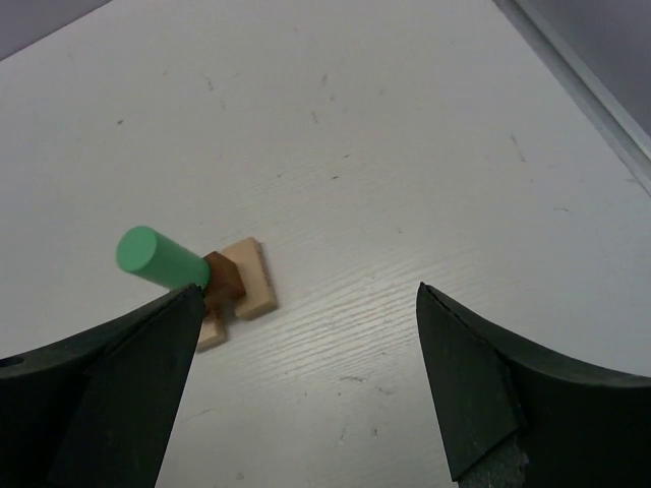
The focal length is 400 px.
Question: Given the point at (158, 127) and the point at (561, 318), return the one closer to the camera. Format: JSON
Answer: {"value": "point at (561, 318)"}

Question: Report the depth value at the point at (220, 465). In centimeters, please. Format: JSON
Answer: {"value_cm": 27.7}

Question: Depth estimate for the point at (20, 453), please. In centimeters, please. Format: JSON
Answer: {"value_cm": 6.4}

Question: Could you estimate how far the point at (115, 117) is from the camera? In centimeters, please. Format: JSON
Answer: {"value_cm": 43.3}

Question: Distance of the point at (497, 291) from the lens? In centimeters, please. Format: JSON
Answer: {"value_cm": 26.5}

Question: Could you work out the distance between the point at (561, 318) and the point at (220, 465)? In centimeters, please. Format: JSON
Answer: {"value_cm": 24.9}

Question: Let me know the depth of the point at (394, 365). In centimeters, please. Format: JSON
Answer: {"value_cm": 26.8}

